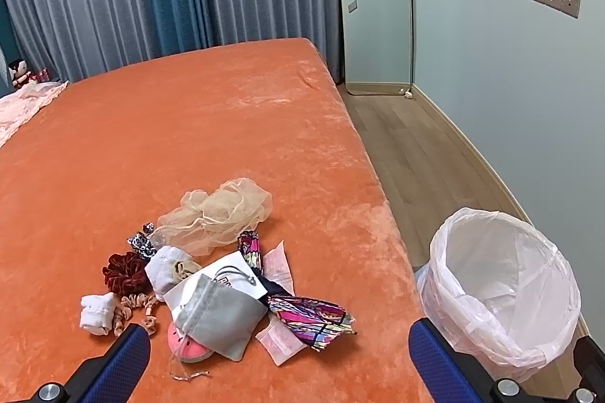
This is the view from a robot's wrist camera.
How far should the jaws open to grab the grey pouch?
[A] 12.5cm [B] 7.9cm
B
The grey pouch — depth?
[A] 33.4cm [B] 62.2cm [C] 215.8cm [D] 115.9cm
A
